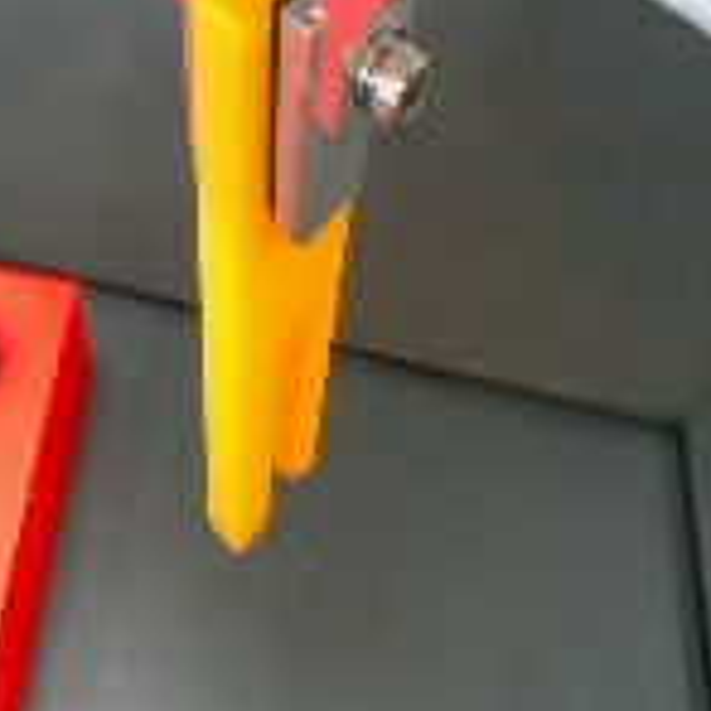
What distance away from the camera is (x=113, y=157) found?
1.205ft

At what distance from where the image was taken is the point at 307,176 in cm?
13.4

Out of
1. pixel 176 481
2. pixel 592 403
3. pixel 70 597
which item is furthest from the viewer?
pixel 592 403

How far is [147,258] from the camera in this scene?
37.8 cm

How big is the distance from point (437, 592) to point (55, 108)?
0.838 feet

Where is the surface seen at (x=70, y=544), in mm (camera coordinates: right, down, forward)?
(-129, 65, 330)

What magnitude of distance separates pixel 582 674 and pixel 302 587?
12.3cm

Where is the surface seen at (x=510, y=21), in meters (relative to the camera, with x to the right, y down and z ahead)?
(0.070, -0.116, 0.357)

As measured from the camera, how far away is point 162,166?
369 mm

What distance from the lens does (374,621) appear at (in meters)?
0.34

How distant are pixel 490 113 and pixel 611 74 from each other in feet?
0.18

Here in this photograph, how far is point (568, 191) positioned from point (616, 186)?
0.071 ft

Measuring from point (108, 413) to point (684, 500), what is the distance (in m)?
0.28

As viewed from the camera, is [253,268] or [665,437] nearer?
[253,268]

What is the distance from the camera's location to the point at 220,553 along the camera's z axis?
341 millimetres

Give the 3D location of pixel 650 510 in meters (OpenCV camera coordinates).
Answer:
(0.138, 0.054, 0.386)

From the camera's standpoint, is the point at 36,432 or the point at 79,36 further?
the point at 79,36

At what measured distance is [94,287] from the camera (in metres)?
0.39

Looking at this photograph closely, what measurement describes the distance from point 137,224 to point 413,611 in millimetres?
193

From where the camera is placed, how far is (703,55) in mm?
361

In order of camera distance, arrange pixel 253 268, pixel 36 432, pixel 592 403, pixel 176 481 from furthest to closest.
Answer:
pixel 592 403
pixel 176 481
pixel 36 432
pixel 253 268

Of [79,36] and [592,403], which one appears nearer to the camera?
[79,36]

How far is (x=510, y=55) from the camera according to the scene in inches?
14.18
